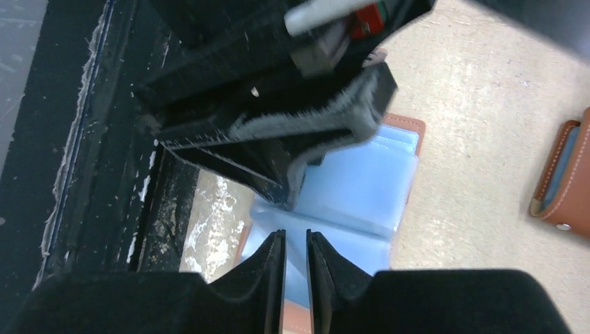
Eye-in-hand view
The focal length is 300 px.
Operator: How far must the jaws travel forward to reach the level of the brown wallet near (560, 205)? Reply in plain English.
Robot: The forward offset of the brown wallet near (560, 205) from the gripper's fingertips along the gripper's axis is 0.035 m.
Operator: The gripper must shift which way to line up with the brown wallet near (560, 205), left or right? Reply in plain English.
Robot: Horizontally, the brown wallet near (560, 205) is offset from the gripper to the right.
